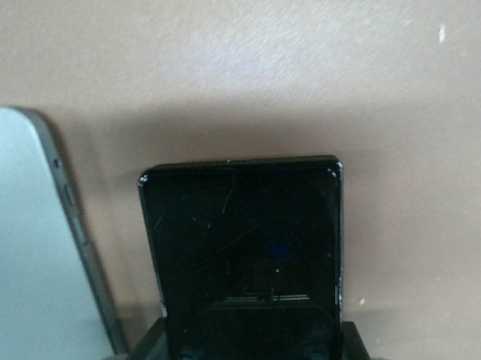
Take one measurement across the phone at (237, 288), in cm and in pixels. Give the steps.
Physical size ≈ 6.8 cm
Edge pixels: (159, 290), (342, 286)
Size in the image = √((342 - 159)² + (290 - 286)²) = 183 px
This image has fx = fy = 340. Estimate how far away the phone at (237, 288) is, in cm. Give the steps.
Depth = focal length · physical size / size in the image = 340 · 6.8 / 183 = 12.6 cm
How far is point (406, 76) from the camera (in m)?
0.122
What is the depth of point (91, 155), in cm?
12.9
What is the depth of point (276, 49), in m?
0.118
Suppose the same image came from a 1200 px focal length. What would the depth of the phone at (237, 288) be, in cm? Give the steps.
Depth = focal length · physical size / size in the image = 1200 · 6.8 / 183 = 44.6 cm
